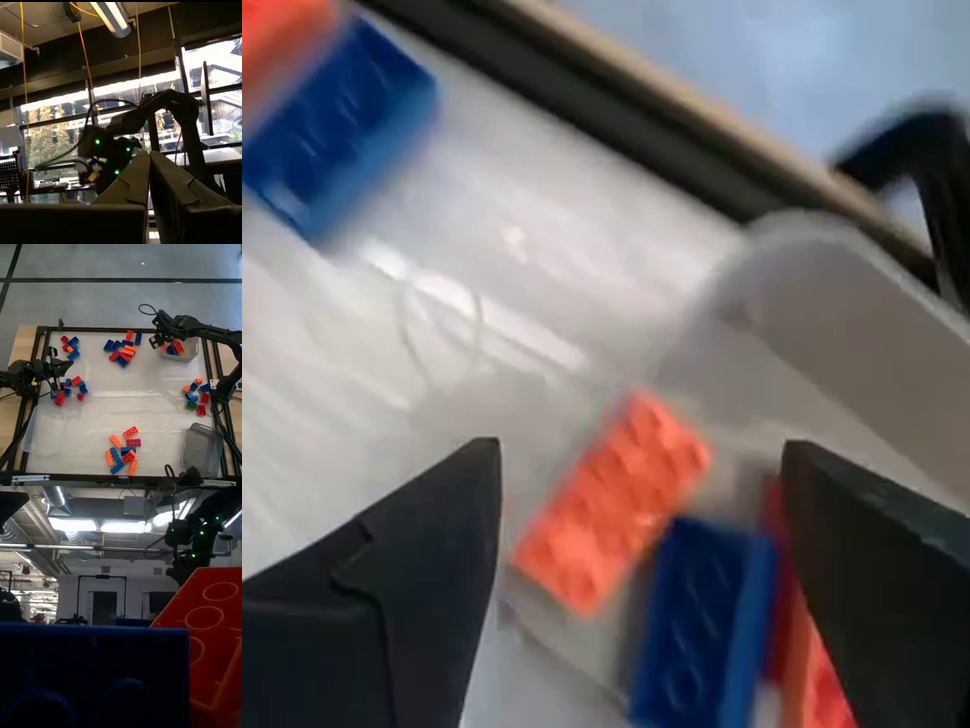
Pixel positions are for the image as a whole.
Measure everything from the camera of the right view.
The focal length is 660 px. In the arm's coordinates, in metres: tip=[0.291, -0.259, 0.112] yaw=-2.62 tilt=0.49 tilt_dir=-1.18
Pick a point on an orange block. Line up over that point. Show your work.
Orange block: pixel (615, 502)
Going straight down, the gripper lands at: (591, 462)
Offset right in the image ≈ 0.007 m
Offset up in the image ≈ -0.012 m
Image right, in the arm's axes = (cos(yaw), sin(yaw)) = (cos(-2.62), sin(-2.62)) = (-0.867, -0.498)
Image up, in the arm's axes = (-sin(yaw), cos(yaw)) = (0.498, -0.867)
Move = offset right × image right + offset up × image up = 0.007 × (-0.867, -0.498) + (-0.012) × (0.498, -0.867) = (-0.012, 0.007) m
Goal = tip + move = (0.291, -0.259) + (-0.012, 0.007) = (0.279, -0.252) m
Distance to move = √((-0.012)² + 0.007²) = 0.014 m
Lined up to begin with (within 0.02 m)? 0.014 < 0.02, so yes
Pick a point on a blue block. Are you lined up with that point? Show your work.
Blue block: pixel (701, 603)
Going straight down, the gripper lands at: (591, 462)
Offset right in the image ≈ 0.033 m
Offset up in the image ≈ -0.041 m
Image right, in the arm's axes = (cos(yaw), sin(yaw)) = (cos(-2.62), sin(-2.62)) = (-0.867, -0.498)
Image up, in the arm's axes = (-sin(yaw), cos(yaw)) = (0.498, -0.867)
Move = offset right × image right + offset up × image up = 0.033 × (-0.867, -0.498) + (-0.041) × (0.498, -0.867) = (-0.049, 0.019) m
Goal = tip + move = (0.291, -0.259) + (-0.049, 0.019) = (0.242, -0.240) m
Distance to move = √((-0.049)² + 0.019²) = 0.053 m
Lined up (within 0.02 m)? 0.053 ≥ 0.02, so no
